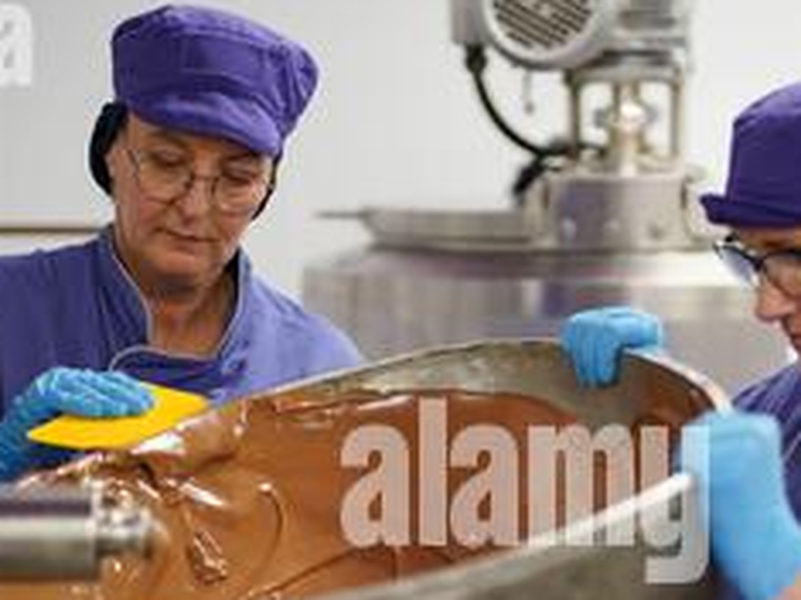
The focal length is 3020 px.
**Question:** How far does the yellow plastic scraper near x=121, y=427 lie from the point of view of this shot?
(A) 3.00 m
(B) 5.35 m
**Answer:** (A)

